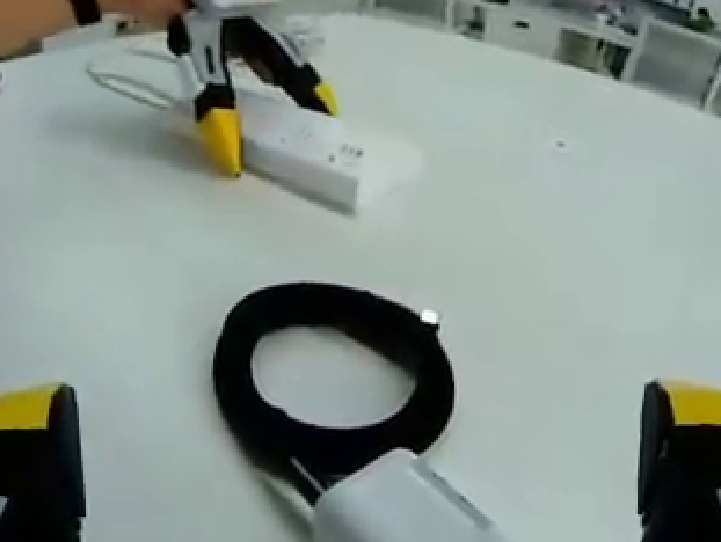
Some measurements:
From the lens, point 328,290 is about 23.5 centimeters away.
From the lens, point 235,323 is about 20.9 centimeters away.
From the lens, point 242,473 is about 16.1 centimeters away.
